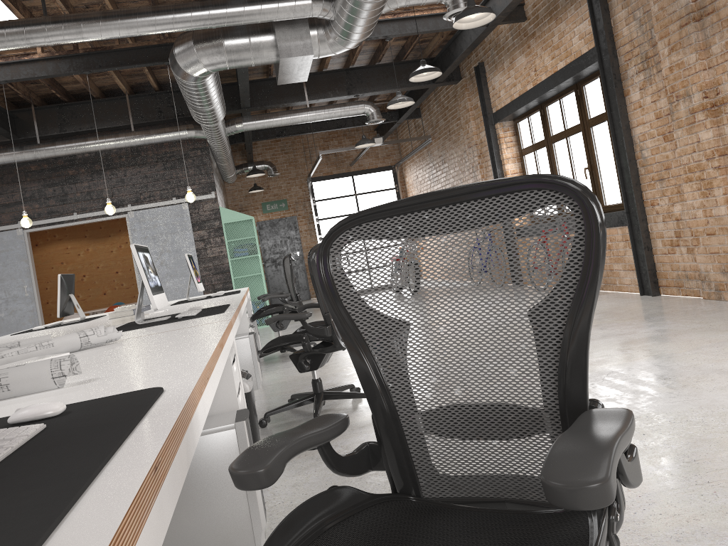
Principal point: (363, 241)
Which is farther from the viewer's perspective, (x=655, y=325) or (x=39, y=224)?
(x=39, y=224)

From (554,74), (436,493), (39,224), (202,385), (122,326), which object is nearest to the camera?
(436,493)

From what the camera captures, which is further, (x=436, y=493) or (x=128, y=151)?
(x=128, y=151)

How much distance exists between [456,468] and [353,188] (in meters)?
14.7

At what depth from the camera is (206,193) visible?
10348 millimetres

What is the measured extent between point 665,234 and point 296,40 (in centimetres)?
408

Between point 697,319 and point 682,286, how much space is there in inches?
50.6

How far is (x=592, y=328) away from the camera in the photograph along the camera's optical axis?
533cm

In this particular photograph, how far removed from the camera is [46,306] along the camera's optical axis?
14.6 meters

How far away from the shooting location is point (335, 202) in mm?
15791

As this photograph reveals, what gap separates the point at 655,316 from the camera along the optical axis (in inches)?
212

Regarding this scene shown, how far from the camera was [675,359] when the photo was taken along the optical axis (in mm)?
3854

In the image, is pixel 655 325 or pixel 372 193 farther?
pixel 372 193

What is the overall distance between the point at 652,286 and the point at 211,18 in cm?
501

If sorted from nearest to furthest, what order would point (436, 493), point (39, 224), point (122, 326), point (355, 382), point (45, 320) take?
point (436, 493) → point (122, 326) → point (355, 382) → point (39, 224) → point (45, 320)

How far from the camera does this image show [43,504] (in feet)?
2.29

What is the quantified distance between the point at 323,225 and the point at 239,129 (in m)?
6.04

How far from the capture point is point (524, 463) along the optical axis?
47.4 inches

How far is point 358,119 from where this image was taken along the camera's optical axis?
44.1 ft

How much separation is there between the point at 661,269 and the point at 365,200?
10.1m

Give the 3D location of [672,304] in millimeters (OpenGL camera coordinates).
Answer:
(2841, -584, -5791)

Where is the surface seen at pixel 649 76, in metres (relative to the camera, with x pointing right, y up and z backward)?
(2.75, 1.59, -6.07)

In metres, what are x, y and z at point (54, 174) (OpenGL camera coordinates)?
(-4.90, 1.05, -9.97)
